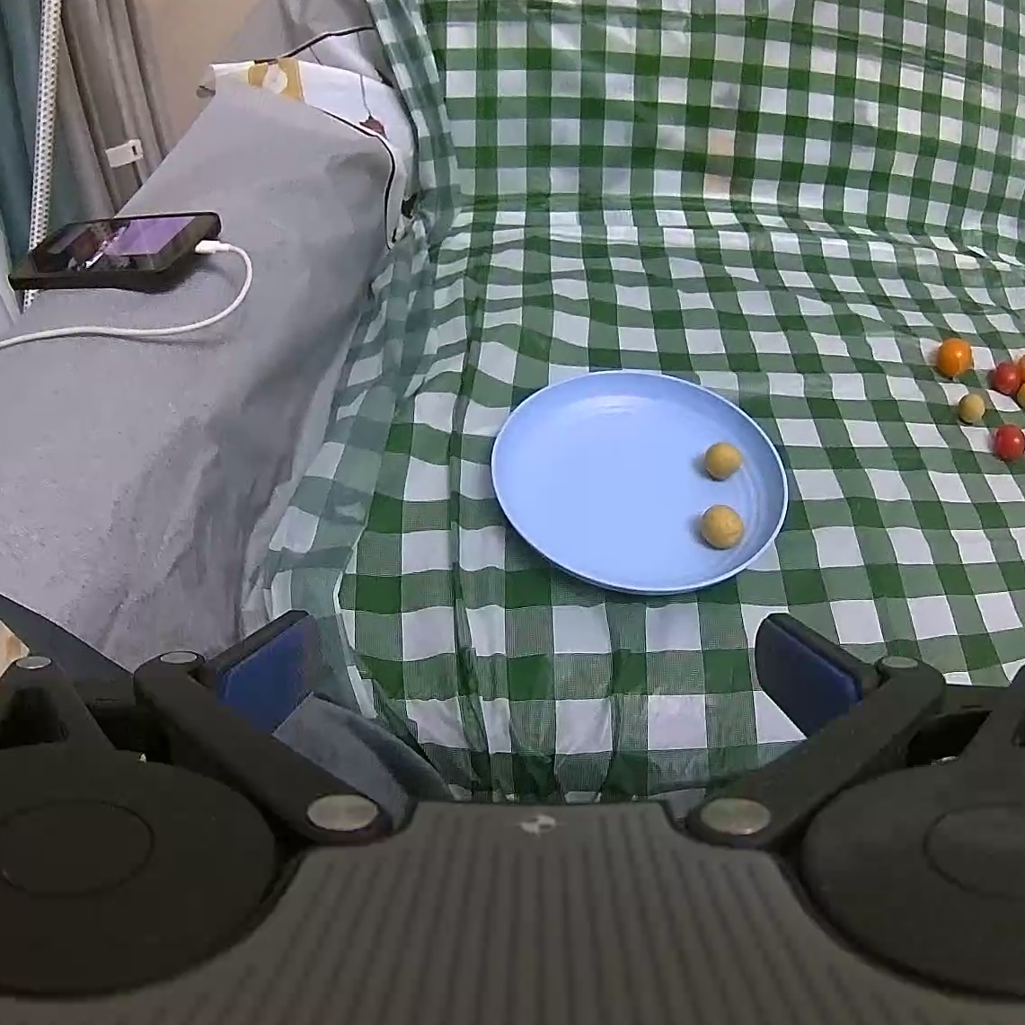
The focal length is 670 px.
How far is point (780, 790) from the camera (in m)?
0.06
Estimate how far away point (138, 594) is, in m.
0.27
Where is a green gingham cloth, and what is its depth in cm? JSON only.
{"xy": [753, 138], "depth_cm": 69.1}
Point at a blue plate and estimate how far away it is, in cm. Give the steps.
Location: (598, 475)
Endpoints: (494, 449), (783, 515)
Apparent span = sqrt((783 - 494)**2 + (515 - 449)**2) = 296 px
Actual span ~ 19.6 cm
Depth = focal length * actual span / apparent span = 670 * 19.6 / 296 = 44.4 cm
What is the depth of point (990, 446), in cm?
48.9
